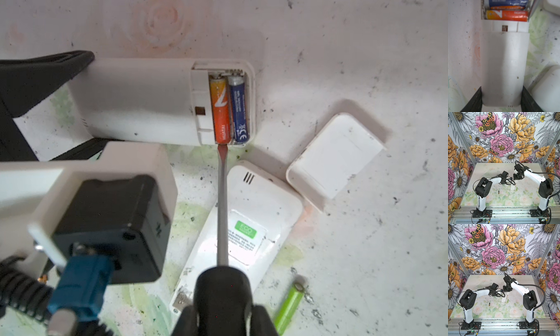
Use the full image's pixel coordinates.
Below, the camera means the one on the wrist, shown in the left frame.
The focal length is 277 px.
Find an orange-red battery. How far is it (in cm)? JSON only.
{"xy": [219, 106], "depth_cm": 16.7}
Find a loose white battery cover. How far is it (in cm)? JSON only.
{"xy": [334, 155], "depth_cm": 18.1}
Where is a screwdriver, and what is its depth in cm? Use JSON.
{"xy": [222, 209], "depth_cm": 13.2}
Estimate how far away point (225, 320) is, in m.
0.079
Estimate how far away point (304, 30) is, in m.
0.173
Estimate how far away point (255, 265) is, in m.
0.197
